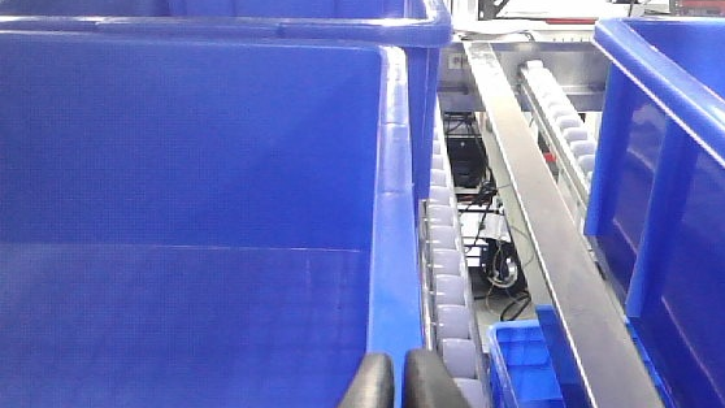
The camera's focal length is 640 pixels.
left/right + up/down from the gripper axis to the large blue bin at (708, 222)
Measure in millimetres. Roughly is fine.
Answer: To line the gripper up with the large blue bin at (708, 222) in its own frame, it should move 160 millimeters right and 44 millimeters down.
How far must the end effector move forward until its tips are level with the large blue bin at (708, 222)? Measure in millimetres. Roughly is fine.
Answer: Close to 206 millimeters.
